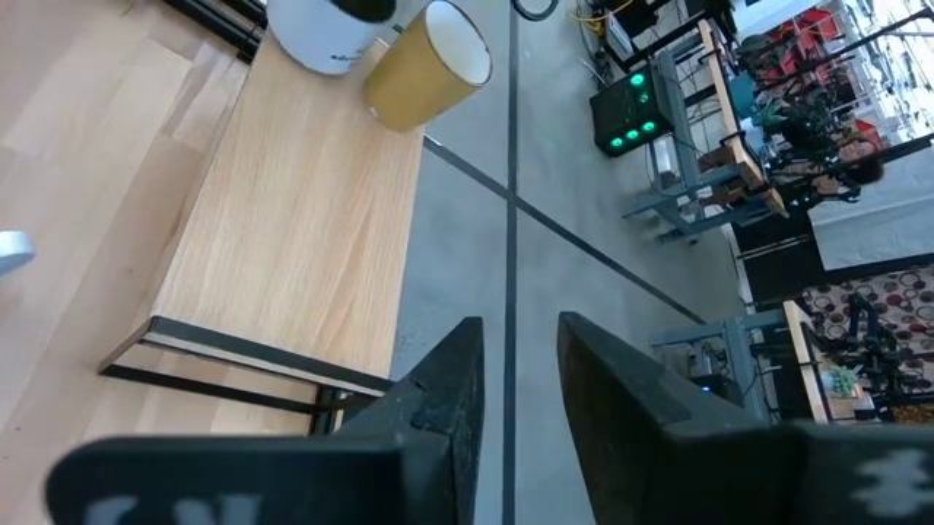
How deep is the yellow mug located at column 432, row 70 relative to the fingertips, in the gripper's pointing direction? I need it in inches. roughly 15.4 inches
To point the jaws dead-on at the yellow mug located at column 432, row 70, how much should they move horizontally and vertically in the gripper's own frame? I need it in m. left: 0.042 meters, then up: 0.066 meters
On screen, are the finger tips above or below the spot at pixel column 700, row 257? below
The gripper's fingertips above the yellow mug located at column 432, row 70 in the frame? no
